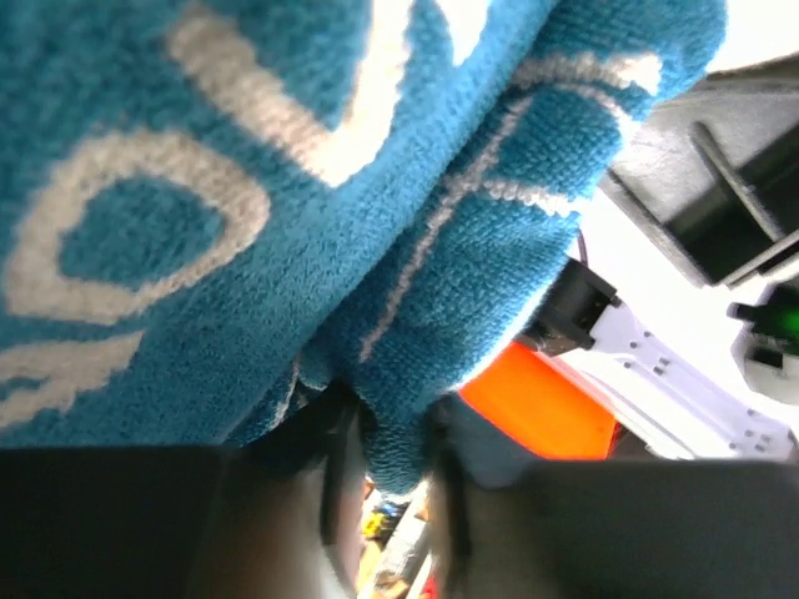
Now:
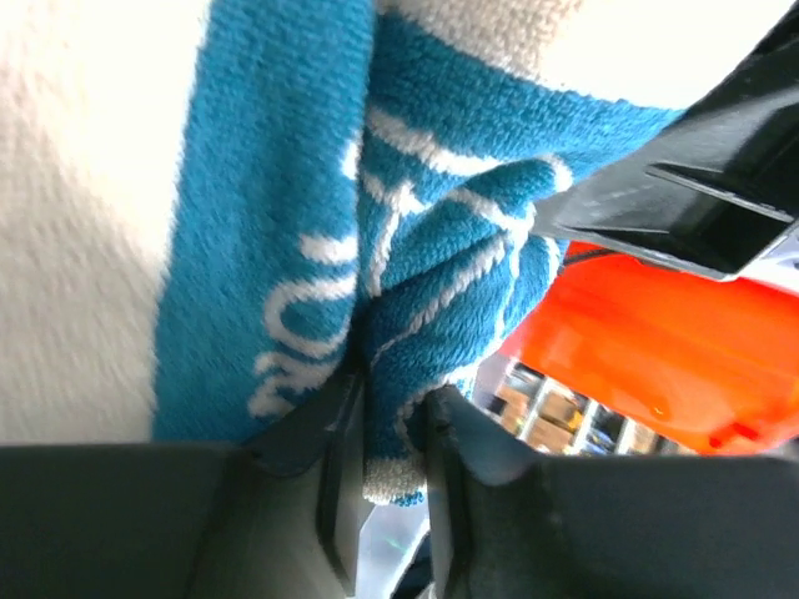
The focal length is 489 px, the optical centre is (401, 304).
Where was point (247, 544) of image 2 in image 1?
on the gripper
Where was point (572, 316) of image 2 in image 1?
hidden
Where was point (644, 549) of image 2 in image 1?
on the gripper
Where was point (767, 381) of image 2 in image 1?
hidden
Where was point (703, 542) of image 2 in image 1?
on the gripper
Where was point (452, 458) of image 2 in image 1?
on the gripper
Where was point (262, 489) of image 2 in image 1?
on the gripper
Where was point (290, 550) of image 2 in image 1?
on the gripper
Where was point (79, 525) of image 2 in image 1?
on the gripper
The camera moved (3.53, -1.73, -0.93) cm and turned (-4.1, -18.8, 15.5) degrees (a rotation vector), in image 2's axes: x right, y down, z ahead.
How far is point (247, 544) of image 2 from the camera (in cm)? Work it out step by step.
In image 1: it moves with the camera, so can't triangulate
Depth by eye: about 4.4 cm
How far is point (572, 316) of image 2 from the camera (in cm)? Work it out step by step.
In image 1: hidden, so can't triangulate
Depth by eye: about 82.7 cm
